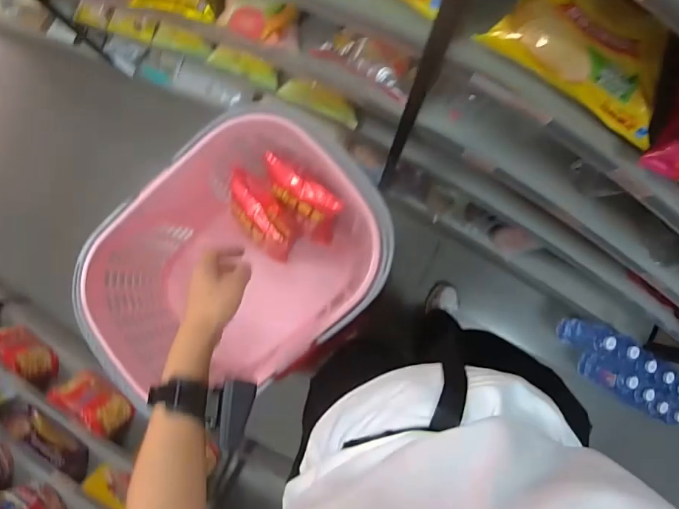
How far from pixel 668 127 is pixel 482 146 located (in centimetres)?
29.8

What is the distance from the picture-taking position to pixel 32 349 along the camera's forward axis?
1025mm

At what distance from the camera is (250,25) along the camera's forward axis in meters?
0.628

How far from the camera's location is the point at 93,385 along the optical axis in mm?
1049

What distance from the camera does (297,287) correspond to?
2.558 feet

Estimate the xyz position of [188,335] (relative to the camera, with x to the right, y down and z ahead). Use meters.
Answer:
(-0.139, 0.072, 0.396)

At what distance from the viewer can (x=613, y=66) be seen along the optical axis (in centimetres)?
37.8

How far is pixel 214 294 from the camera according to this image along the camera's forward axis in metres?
0.421

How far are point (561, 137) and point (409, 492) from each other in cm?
40.9

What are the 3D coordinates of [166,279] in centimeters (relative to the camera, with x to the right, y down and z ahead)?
(-30.0, 3.9, 75.1)

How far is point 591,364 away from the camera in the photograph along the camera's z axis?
1228mm

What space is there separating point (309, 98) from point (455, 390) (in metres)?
0.674

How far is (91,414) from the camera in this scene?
947 mm

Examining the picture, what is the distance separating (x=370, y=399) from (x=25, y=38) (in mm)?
1687

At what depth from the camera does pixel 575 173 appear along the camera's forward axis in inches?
25.38

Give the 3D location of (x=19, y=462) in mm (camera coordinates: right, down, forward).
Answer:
(-632, 386, 657)

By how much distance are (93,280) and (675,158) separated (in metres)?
0.751
